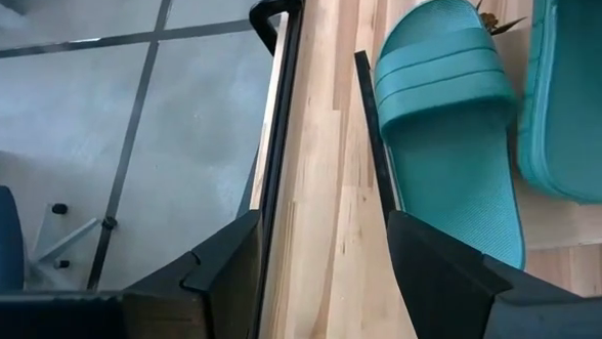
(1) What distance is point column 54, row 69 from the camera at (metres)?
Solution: Close to 2.286 m.
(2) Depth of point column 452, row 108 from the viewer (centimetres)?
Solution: Maybe 24.9 cm.
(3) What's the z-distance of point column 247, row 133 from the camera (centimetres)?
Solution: The camera is 161.8 cm from point column 247, row 133.
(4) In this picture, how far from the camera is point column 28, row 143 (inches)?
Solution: 85.2 in or so.
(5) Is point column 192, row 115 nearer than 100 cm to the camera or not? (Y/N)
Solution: N
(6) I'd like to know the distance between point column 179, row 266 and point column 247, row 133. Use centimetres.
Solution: About 157.9 cm apart.
